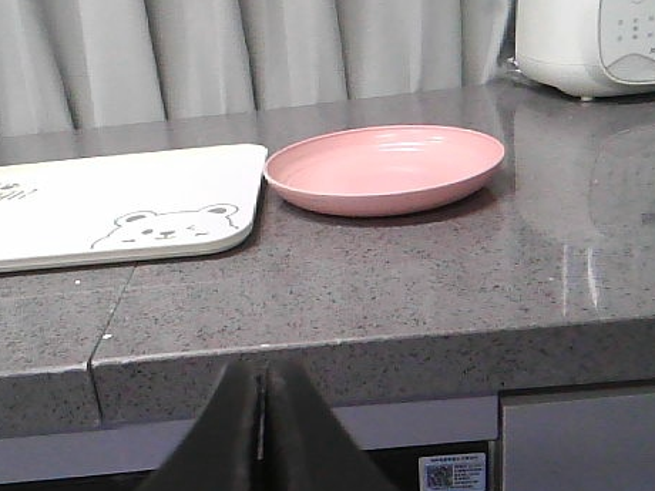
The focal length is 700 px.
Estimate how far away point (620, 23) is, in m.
0.725
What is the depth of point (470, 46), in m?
0.956
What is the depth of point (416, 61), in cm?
95.7
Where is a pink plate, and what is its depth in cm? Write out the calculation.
Location: (376, 170)
Endpoints: (265, 170), (493, 170)
Span in the image = 493 − 265 = 228 px
Real span ≈ 19.0 cm
Depth = focal length × real span ÷ span in the image = 700 × 19.0 ÷ 228 = 58.3 cm
